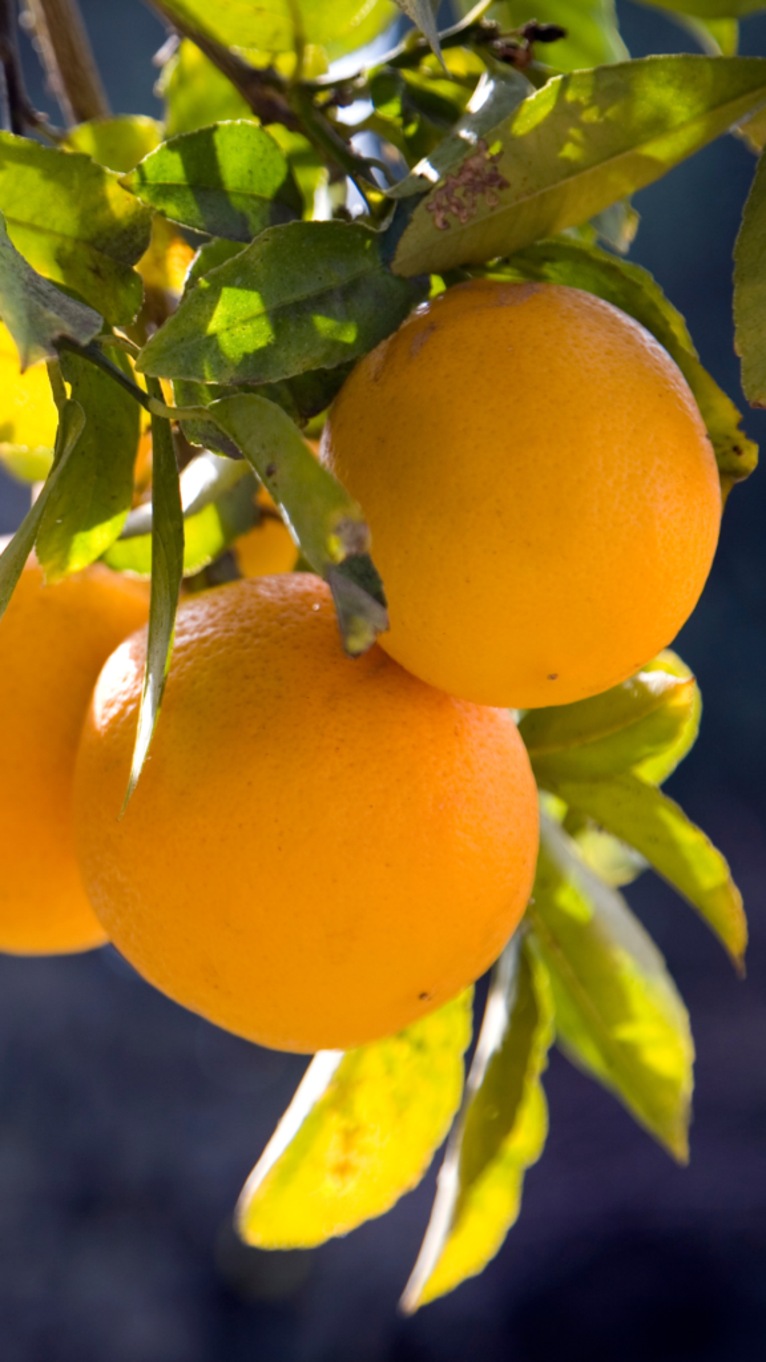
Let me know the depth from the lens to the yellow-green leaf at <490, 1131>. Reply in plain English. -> Looks like 30.9cm.
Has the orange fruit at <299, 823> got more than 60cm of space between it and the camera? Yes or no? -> No
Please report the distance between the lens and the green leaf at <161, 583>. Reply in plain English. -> 22.7cm from the camera.
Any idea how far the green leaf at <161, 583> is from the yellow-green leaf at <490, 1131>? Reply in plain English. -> I get 13.8cm.
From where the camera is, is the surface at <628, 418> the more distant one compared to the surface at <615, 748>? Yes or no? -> No
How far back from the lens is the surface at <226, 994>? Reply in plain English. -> Its depth is about 25.6cm.
